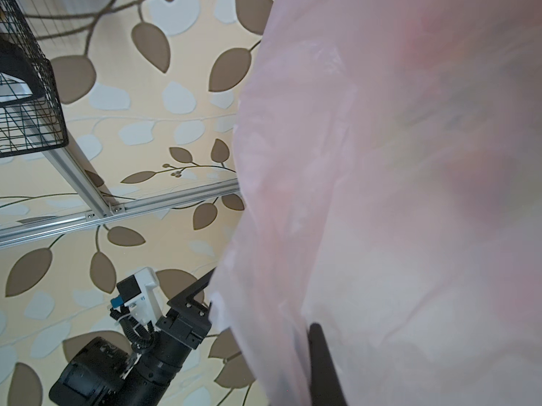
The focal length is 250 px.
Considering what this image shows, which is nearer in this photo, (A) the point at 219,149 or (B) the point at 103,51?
(B) the point at 103,51

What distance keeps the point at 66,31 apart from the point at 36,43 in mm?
50

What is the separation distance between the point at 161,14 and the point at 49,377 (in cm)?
74.9

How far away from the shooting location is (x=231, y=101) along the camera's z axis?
0.585 meters

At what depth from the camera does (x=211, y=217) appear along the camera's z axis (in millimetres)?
860

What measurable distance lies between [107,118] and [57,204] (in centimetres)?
31.5

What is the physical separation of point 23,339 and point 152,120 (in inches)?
22.00

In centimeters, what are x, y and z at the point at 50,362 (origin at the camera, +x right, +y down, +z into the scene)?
(-49.0, 33.9, 64.6)

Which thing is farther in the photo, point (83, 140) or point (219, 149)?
point (219, 149)

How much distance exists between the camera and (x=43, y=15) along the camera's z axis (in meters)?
0.367

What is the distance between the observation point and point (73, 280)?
28.43 inches

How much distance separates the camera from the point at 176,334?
1.237 ft

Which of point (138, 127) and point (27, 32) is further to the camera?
point (138, 127)

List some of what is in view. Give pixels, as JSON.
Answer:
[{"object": "plastic bag", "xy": [405, 174]}]

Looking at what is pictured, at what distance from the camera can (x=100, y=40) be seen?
408 millimetres

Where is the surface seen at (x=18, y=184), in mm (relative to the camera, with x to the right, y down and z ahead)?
(-529, -37, 607)

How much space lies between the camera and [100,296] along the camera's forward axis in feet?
2.350

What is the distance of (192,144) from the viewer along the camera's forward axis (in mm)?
669
